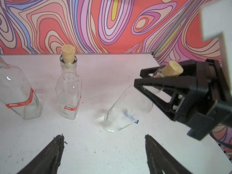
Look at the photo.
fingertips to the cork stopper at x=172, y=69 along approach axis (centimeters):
7.0
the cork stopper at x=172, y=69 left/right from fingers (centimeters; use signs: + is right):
9.9
